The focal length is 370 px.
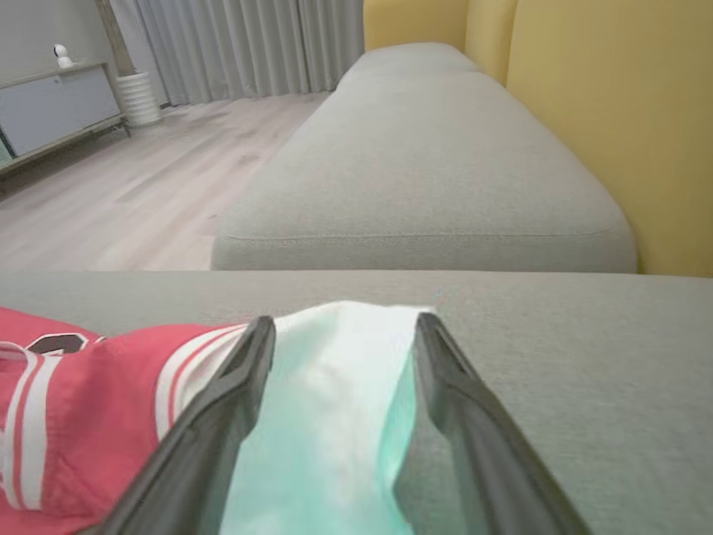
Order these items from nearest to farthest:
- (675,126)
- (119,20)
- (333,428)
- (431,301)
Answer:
(333,428)
(431,301)
(675,126)
(119,20)

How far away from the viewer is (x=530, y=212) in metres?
0.442

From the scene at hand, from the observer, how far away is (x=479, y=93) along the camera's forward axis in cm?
92.4

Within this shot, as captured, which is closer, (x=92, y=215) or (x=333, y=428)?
(x=333, y=428)

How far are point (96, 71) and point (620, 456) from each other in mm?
3123

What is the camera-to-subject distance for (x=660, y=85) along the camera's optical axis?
44.3 cm

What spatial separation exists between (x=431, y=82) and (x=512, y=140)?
0.526 metres

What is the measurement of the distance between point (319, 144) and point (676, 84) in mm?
497

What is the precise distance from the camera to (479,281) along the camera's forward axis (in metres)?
0.300

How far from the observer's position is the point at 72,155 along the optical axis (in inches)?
94.20

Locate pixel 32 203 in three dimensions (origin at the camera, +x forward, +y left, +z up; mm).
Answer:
(1677, 1554, 309)

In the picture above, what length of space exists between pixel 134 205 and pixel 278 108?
1745mm

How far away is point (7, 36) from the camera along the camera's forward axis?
6.668 feet

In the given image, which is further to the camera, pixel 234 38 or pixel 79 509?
pixel 234 38

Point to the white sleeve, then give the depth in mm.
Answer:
[340, 415], 134 mm

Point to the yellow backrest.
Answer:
(681, 134)

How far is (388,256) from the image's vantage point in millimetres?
448

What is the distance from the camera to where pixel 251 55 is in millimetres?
3296

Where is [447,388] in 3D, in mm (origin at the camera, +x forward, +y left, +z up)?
(82, -20, -27)
